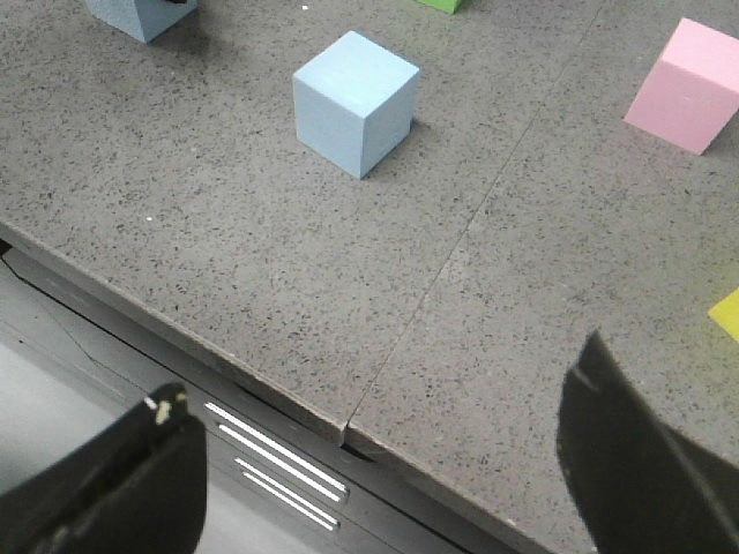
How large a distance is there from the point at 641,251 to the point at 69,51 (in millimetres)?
444

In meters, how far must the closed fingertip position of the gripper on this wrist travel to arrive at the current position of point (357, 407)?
0.203

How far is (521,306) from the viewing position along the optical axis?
14.00 inches

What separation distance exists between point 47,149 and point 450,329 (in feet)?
0.968

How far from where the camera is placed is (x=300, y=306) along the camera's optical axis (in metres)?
0.343

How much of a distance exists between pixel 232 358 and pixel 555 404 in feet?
0.608

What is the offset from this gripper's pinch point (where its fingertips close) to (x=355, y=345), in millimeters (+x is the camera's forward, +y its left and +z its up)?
(216, 9, -16)

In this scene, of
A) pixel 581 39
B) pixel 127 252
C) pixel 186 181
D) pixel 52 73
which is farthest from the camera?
pixel 581 39

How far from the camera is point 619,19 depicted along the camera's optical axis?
1.706ft

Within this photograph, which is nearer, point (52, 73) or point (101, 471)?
point (101, 471)

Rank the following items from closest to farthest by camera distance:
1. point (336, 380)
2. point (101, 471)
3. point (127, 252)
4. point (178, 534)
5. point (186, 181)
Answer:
point (101, 471), point (178, 534), point (336, 380), point (127, 252), point (186, 181)

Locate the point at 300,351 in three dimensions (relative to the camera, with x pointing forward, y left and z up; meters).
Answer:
(0.328, 0.038, -0.051)

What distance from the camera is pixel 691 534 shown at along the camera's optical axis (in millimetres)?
71

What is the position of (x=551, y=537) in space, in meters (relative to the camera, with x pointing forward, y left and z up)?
(0.288, -0.093, -0.137)

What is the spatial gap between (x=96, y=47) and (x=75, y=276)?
19.8cm

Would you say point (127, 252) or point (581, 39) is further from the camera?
point (581, 39)

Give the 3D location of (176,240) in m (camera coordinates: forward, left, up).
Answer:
(0.360, 0.120, 0.014)

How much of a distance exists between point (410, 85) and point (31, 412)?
3.429 feet

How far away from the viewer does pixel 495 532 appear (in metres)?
0.308

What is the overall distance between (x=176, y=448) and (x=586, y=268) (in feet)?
1.072

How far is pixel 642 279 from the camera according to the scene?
37.3 centimetres

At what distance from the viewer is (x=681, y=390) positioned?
1.098 feet

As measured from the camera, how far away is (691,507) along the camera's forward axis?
7.1cm

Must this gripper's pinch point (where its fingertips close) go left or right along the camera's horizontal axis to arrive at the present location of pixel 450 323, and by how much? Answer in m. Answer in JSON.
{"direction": "right", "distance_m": 0.049}

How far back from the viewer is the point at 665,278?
14.76 inches

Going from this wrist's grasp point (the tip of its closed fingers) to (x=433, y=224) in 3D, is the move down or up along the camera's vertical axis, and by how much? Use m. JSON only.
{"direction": "up", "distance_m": 0.058}
